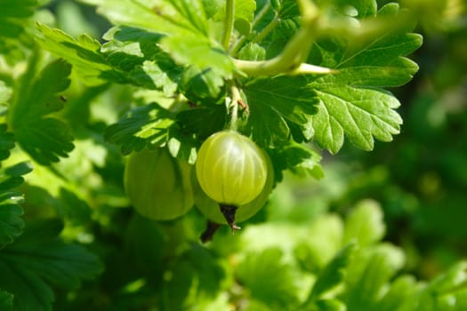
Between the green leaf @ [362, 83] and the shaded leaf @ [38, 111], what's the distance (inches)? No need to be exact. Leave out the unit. 3
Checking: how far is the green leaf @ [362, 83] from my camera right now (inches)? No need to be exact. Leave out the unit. 8
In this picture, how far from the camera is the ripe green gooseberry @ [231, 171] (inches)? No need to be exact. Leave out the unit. 7
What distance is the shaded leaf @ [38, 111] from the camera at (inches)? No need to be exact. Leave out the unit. 9
